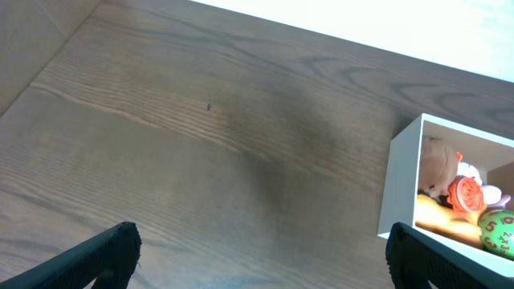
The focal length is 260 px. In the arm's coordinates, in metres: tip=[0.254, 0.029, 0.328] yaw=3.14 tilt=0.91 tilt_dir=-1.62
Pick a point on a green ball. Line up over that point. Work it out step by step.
Green ball: pixel (496, 220)
Going straight down, the gripper lands at: (243, 263)
Offset right in the image: about 0.352 m
Offset up in the image: about 0.055 m
Image right, in the arm's axes = (cos(yaw), sin(yaw)) = (cos(3.14), sin(3.14)) = (-1.000, 0.002)
Image up, in the arm's axes = (-sin(yaw), cos(yaw)) = (-0.002, -1.000)
Move = offset right * image right + offset up * image up = 0.352 * (-1.000, 0.002) + 0.055 * (-0.002, -1.000) = (-0.352, -0.054) m
Target = tip + move = (0.254, 0.029) + (-0.352, -0.054) = (-0.098, -0.025) m
Length of the move = sqrt((-0.352)^2 + (-0.054)^2) = 0.356 m
Already lined up (within 0.02 m)? 0.356 >= 0.02, so no
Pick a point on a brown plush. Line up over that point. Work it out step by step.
Brown plush: pixel (438, 163)
Going straight down, the gripper lands at: (243, 263)
Offset right in the image: about 0.288 m
Offset up in the image: about 0.137 m
Image right, in the arm's axes = (cos(yaw), sin(yaw)) = (cos(3.14), sin(3.14)) = (-1.000, 0.002)
Image up, in the arm's axes = (-sin(yaw), cos(yaw)) = (-0.002, -1.000)
Move = offset right * image right + offset up * image up = 0.288 * (-1.000, 0.002) + 0.137 * (-0.002, -1.000) = (-0.288, -0.136) m
Target = tip + move = (0.254, 0.029) + (-0.288, -0.136) = (-0.034, -0.107) m
Length of the move = sqrt((-0.288)^2 + (-0.136)^2) = 0.318 m
Already lined up (within 0.02 m)? 0.318 >= 0.02, so no
